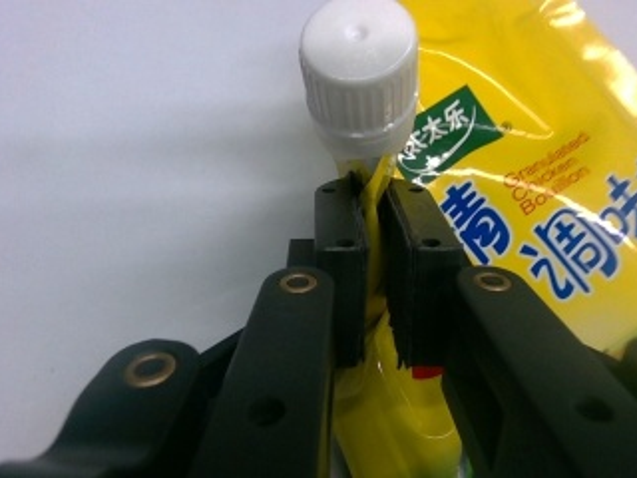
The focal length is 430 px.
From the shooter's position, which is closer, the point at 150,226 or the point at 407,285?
the point at 407,285

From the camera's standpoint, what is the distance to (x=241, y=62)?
0.130 m

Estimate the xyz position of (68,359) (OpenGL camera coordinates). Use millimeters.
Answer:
(-56, -27, -99)

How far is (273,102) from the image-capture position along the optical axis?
12.7 cm

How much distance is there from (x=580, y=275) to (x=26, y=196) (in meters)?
0.143

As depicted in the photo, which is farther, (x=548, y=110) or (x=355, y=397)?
(x=548, y=110)

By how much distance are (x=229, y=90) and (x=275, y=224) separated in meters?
0.043

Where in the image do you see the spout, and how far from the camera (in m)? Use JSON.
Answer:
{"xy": [371, 200], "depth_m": 0.103}

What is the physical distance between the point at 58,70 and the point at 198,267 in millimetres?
70

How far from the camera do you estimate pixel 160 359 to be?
6.2 centimetres

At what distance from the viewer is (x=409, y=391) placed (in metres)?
0.095

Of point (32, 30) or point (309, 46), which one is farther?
point (32, 30)

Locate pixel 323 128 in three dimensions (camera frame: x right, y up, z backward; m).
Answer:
(0.001, 0.023, -0.092)

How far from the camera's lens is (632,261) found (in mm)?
113

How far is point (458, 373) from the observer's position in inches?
3.06

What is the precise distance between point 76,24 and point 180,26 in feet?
0.095

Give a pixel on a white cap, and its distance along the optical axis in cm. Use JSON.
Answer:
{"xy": [359, 60], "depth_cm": 8.0}

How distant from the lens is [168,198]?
0.114 m

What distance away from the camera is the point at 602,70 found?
0.136 m
